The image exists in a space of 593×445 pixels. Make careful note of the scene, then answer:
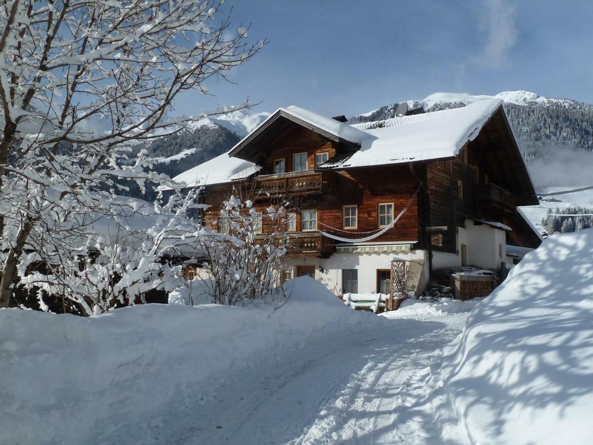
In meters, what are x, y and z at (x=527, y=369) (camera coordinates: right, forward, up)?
(2.13, 4.36, -1.35)

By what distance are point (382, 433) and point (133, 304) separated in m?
6.47

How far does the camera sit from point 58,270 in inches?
221

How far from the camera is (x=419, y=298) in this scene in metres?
20.2

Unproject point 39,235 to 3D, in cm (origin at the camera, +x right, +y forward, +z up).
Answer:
(-280, 515, -14)

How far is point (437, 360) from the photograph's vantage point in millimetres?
8000

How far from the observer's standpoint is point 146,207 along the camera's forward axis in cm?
553

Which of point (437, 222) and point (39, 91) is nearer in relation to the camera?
point (39, 91)

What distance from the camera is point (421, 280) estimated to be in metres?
21.0

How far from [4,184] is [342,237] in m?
18.8

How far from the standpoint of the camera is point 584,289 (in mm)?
5957

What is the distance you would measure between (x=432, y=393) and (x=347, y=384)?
122cm

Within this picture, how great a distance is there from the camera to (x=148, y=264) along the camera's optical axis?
29.3 feet

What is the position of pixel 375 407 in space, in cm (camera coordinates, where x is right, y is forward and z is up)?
(97, 576, -225)

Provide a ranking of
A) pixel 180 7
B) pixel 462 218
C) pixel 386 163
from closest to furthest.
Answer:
pixel 180 7, pixel 386 163, pixel 462 218

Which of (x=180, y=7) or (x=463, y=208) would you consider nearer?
(x=180, y=7)

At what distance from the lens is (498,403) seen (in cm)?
439

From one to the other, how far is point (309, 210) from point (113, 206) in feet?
64.6

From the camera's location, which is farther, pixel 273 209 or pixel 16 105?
pixel 273 209

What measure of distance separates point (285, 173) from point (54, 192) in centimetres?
1898

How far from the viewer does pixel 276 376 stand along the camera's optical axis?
23.6ft

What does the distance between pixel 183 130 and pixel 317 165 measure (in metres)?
19.5

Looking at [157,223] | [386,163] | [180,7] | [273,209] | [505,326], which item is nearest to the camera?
[180,7]
